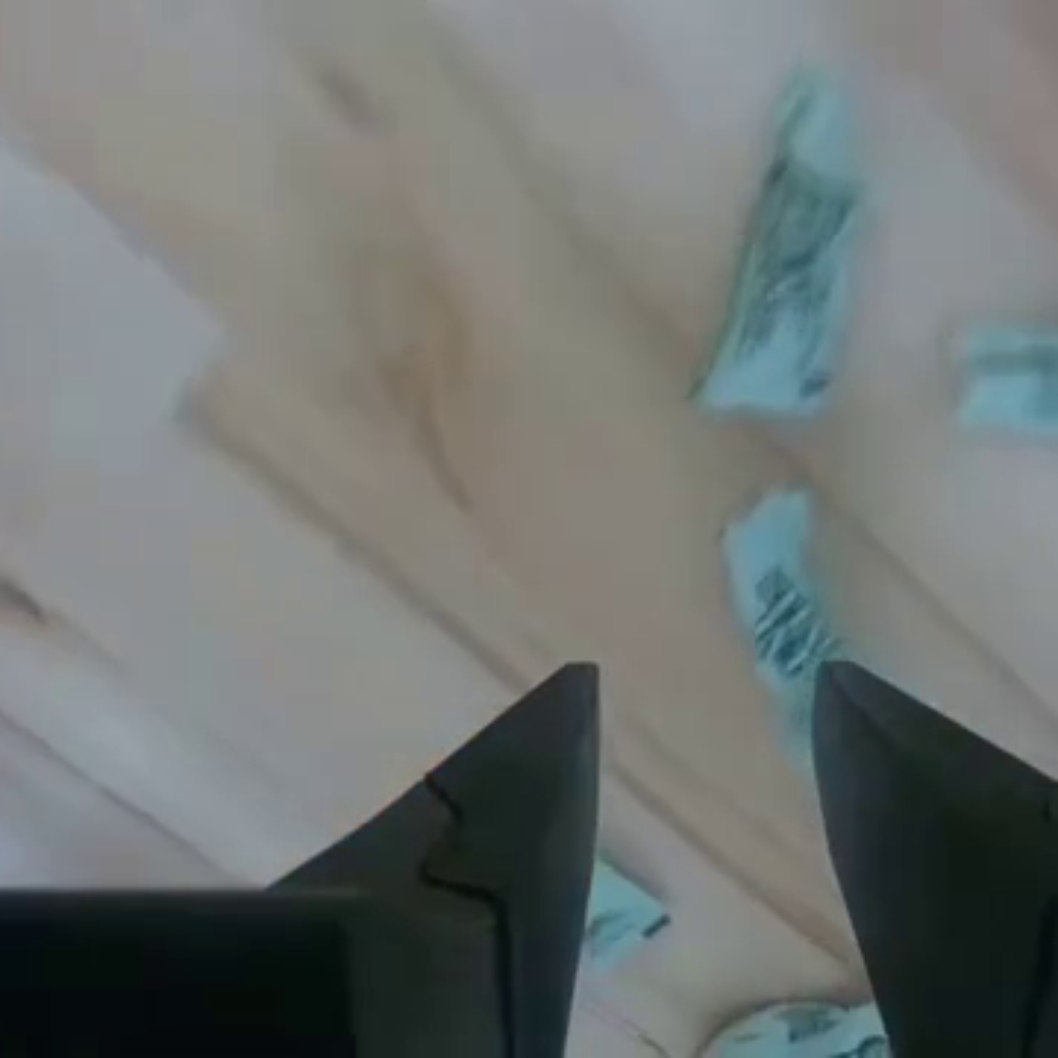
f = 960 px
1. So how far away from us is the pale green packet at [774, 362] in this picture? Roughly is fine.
6 inches
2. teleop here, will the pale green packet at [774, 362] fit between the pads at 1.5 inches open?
Yes
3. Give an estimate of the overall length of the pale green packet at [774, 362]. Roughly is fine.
2 inches
